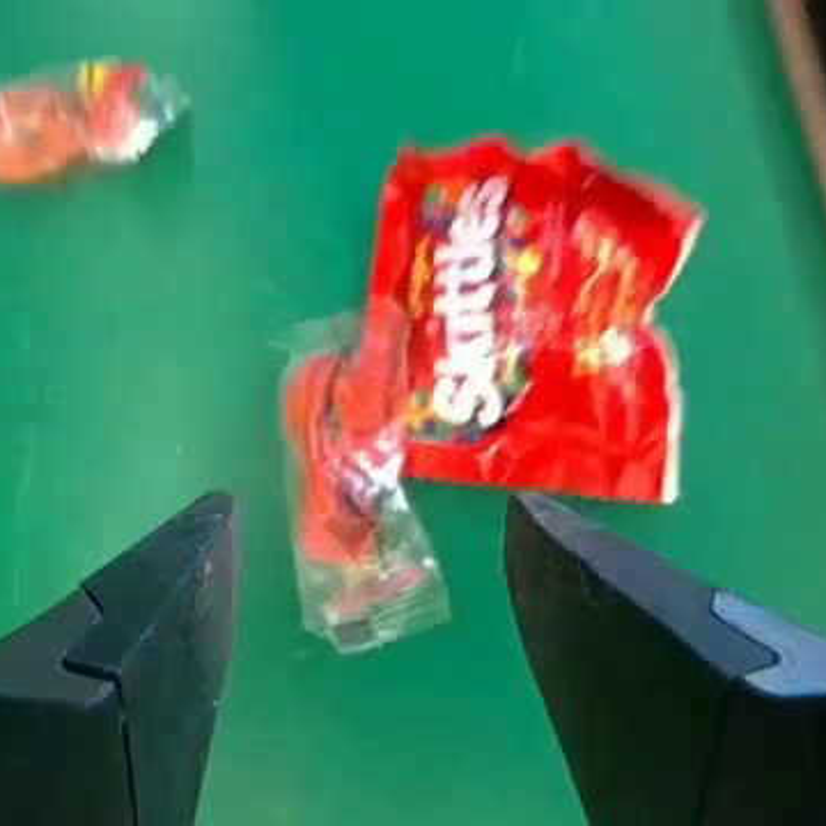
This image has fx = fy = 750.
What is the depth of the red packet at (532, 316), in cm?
16.6
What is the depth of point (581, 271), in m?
0.161
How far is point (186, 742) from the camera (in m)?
0.080
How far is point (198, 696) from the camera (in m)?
0.083
